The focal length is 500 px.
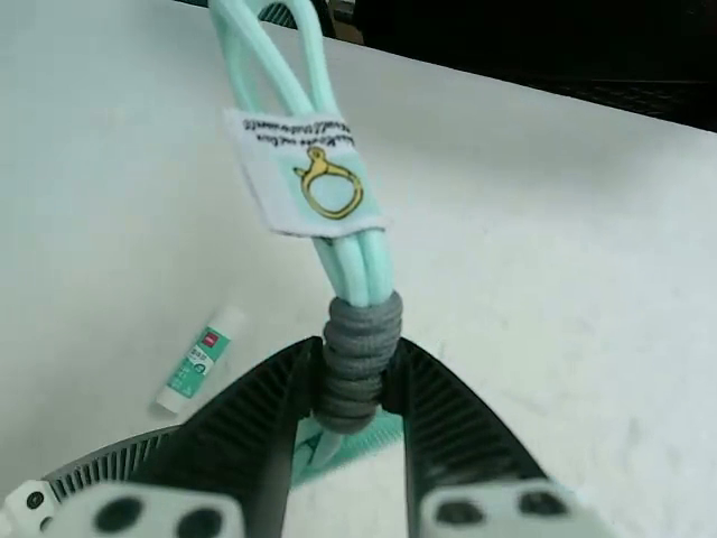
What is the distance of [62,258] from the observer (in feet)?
1.32

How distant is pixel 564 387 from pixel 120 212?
365 mm

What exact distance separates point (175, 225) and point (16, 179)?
0.15 metres

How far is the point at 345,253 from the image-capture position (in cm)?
11.9

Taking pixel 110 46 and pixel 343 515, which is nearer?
pixel 343 515

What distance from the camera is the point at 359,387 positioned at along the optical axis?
0.13 meters

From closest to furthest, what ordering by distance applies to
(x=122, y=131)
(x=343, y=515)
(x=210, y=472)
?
(x=210, y=472) < (x=343, y=515) < (x=122, y=131)

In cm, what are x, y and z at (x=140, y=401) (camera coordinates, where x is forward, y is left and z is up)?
(35.9, 16.2, -9.4)

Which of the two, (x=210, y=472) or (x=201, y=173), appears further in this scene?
(x=201, y=173)

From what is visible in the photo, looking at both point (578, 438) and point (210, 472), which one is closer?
point (210, 472)

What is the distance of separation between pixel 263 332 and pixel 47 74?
0.34m

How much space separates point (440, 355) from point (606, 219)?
16.7 cm

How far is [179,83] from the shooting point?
45.6cm

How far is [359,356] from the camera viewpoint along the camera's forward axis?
0.13m

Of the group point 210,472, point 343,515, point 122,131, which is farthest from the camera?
point 122,131

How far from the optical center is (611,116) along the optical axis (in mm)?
420

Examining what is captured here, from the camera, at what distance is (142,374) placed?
0.37 metres

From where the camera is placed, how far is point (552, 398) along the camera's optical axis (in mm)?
344

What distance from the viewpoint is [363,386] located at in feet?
0.43

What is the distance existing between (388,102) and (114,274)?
0.26m

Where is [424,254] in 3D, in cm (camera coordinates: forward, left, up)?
(38.6, -4.2, 1.1)

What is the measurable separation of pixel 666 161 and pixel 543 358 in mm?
192

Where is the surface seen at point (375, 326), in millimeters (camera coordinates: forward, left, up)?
(126, -2, -14)
